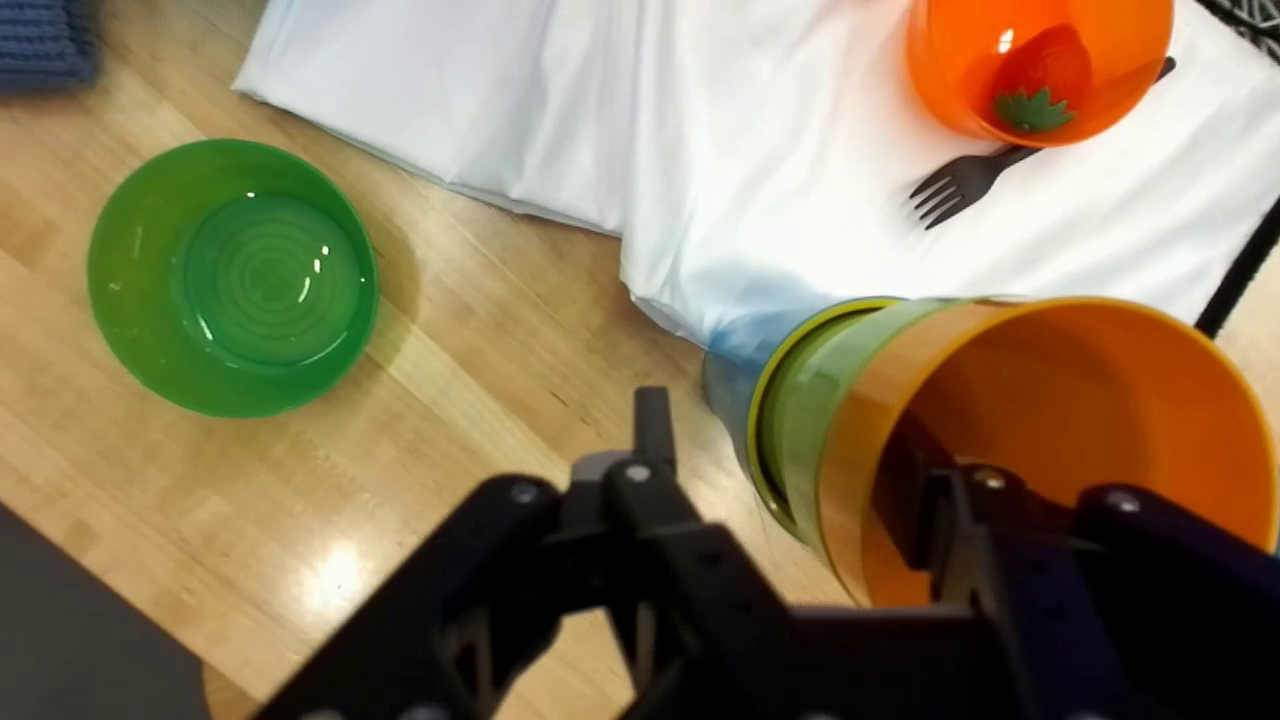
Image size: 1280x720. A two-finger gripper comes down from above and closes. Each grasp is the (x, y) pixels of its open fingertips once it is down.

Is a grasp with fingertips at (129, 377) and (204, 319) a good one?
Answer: Yes

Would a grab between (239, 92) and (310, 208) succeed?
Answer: No

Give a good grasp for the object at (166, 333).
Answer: [[246, 125], [253, 202]]

